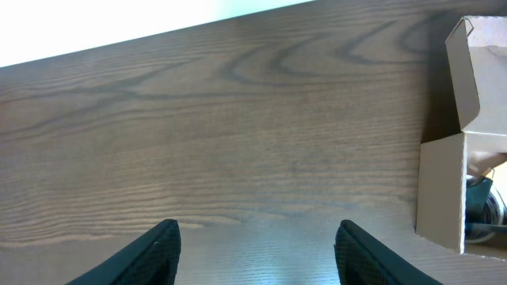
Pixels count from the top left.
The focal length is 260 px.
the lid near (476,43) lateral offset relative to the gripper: Right: 301 millimeters.
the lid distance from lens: 347 millimeters.
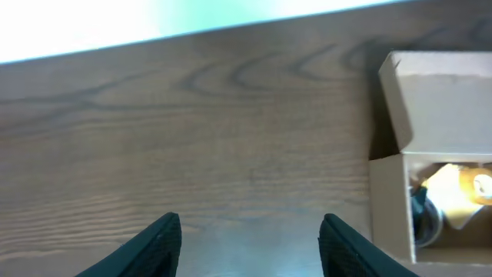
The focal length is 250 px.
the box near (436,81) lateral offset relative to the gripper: Right: 280 millimeters.
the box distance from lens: 366 millimeters.
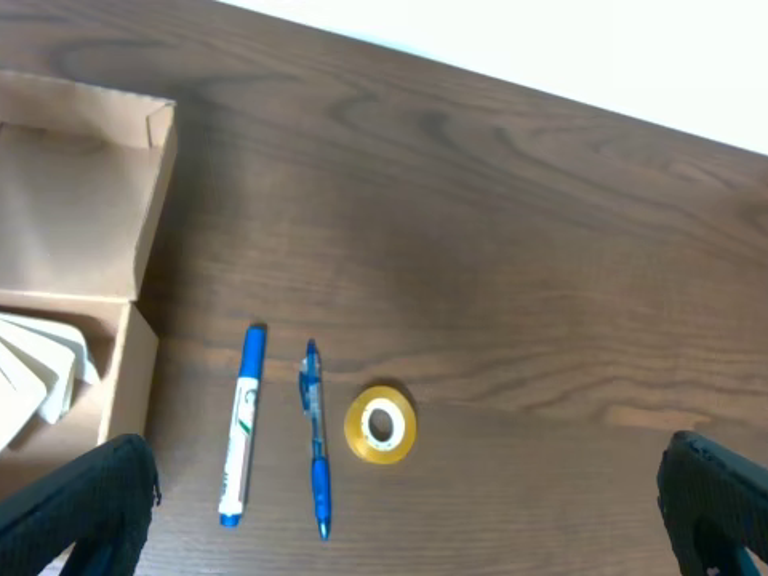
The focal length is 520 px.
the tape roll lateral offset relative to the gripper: Left: 19 millimeters.
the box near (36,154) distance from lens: 332 millimeters.
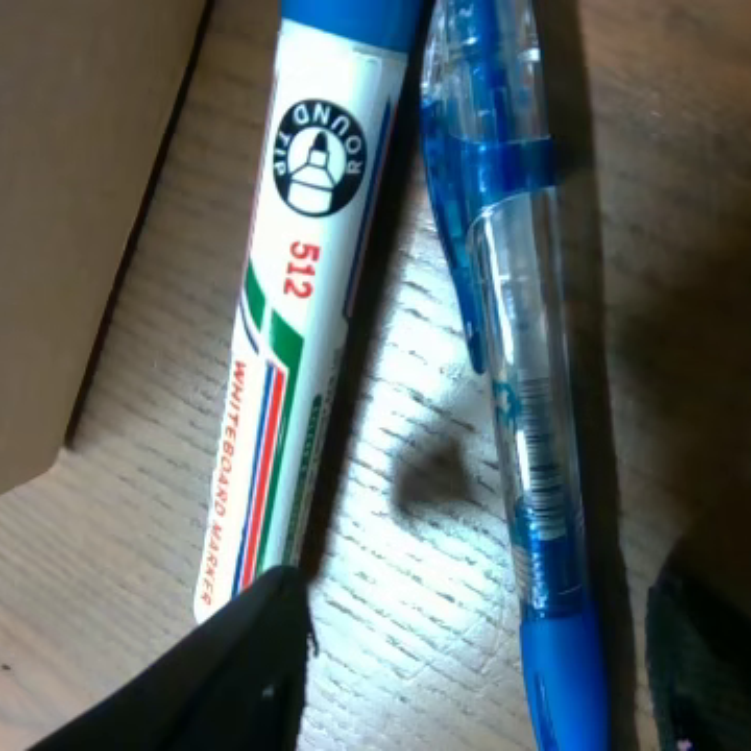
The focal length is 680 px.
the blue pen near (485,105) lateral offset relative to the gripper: Right: 1 millimeter.
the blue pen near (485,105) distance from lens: 69 millimeters.
